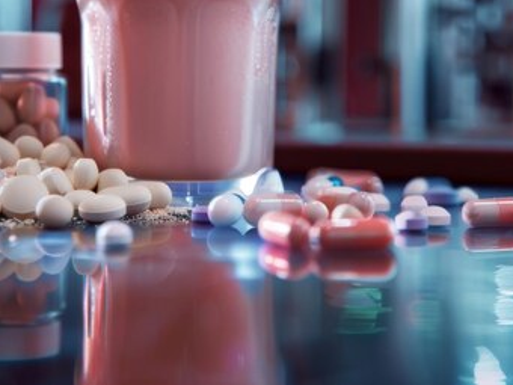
- The scattered pill @ [352, 234] — how long is it, in millimeters?
- 25 millimeters
- Grasp planning: width of the scattered pill @ [352, 234], in millimeters?
- 9 millimeters
